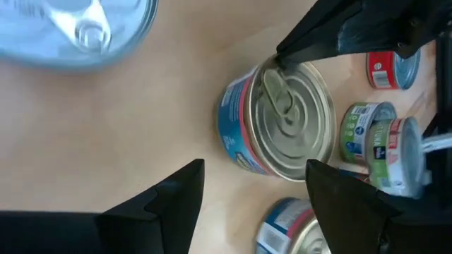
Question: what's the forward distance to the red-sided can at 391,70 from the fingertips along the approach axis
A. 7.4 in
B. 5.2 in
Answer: A

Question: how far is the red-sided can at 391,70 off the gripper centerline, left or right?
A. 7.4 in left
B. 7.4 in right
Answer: B

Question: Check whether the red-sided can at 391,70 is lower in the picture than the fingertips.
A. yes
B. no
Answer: B

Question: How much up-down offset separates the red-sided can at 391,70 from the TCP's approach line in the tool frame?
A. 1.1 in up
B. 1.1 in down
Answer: A

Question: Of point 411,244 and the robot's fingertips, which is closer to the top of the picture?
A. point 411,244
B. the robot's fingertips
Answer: B

